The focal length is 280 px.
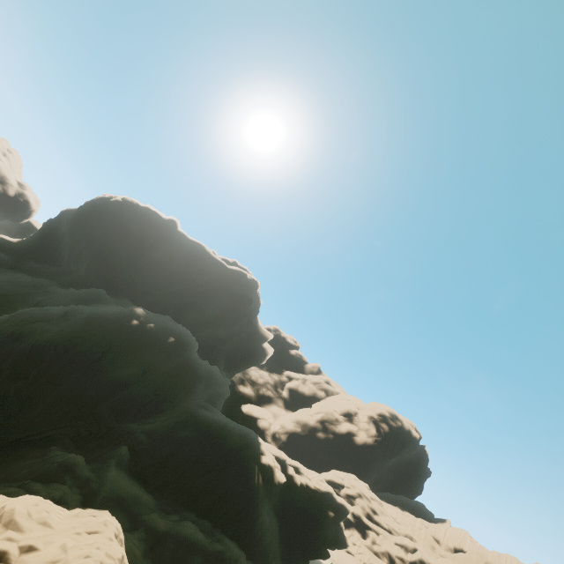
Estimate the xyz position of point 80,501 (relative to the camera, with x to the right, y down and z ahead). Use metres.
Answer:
(-13.40, 14.63, 18.77)

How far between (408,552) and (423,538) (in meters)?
12.0

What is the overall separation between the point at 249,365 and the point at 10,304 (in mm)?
46369

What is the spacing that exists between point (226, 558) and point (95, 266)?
139ft

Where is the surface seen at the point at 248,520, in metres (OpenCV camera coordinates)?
(-3.43, 24.75, 29.28)

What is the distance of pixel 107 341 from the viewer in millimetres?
27750

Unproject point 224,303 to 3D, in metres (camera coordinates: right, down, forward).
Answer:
(-11.12, 4.16, 54.31)

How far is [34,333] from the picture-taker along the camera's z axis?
25.9 m

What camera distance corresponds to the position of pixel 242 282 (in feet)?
192

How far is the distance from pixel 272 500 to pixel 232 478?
22.2ft

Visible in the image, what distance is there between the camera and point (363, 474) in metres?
77.4

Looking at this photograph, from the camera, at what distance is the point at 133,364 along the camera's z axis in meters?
29.6

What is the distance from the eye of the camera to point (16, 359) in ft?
80.1

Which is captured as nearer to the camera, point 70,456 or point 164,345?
point 70,456

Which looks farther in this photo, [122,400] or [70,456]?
[122,400]

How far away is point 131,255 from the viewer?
4853 cm

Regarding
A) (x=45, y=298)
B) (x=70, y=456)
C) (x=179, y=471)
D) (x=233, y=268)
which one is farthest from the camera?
(x=233, y=268)

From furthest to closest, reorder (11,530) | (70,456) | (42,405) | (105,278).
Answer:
(105,278)
(42,405)
(70,456)
(11,530)

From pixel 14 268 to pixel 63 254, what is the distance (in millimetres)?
6853

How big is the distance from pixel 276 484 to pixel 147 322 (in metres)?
24.1

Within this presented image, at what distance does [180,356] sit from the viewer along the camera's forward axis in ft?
108

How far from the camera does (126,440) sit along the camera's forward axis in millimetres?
27734

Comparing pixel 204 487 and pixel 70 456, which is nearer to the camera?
pixel 70 456
